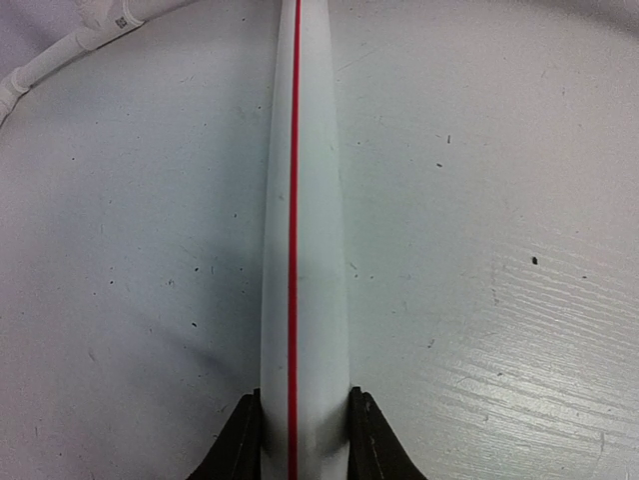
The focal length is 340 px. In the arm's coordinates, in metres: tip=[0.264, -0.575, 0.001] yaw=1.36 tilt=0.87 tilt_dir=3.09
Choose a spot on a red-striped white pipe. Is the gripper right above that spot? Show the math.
Red-striped white pipe: pixel (305, 327)
Spot straight below the gripper: (312, 406)
Offset right in the image ≈ -0.001 m
Offset up in the image ≈ 0.025 m
Image right, in the arm's axes = (cos(yaw), sin(yaw)) = (cos(1.36), sin(1.36)) = (0.209, 0.978)
Image up, in the arm's axes = (-sin(yaw), cos(yaw)) = (-0.978, 0.209)
Move = offset right × image right + offset up × image up = -0.001 × (0.209, 0.978) + 0.025 × (-0.978, 0.209) = (-0.025, 0.004) m
Goal = tip + move = (0.264, -0.575) + (-0.025, 0.004) = (0.239, -0.571) m
Length of the move = √((-0.025)² + 0.004²) = 0.025 m
Lined up (within 0.02 m)? 0.025 ≥ 0.02, so no
